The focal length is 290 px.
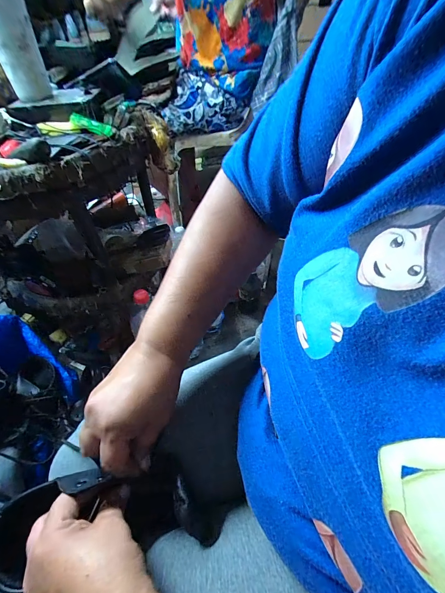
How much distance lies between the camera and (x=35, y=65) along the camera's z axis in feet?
1.66

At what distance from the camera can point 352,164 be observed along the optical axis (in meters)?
0.15

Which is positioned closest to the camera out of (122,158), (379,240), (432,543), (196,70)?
(432,543)

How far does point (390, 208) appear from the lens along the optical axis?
14.0 centimetres

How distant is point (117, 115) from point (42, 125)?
128mm

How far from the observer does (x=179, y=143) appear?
0.95 meters

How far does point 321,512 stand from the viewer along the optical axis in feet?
0.56

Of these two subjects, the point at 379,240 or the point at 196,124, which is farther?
the point at 196,124

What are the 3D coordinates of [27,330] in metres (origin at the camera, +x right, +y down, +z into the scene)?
(-0.494, 0.087, 0.696)

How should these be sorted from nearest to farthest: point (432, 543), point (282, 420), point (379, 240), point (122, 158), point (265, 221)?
point (432, 543) → point (379, 240) → point (282, 420) → point (265, 221) → point (122, 158)

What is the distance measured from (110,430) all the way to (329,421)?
0.565 ft

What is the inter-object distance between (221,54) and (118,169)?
52.2 centimetres

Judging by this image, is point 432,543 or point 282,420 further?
point 282,420

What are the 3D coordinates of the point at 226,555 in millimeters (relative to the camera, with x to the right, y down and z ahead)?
(3, 215, 225)

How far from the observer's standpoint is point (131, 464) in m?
0.25

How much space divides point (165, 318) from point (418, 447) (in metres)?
0.20

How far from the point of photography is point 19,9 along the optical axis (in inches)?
18.22

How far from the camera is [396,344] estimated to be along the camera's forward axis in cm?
13.1

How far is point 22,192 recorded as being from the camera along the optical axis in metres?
0.42

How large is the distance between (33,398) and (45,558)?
503 mm

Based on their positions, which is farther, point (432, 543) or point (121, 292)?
point (121, 292)

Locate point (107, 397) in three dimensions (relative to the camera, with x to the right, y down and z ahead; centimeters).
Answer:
(-10.1, 8.9, 24.1)

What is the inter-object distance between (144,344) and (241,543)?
19.0cm
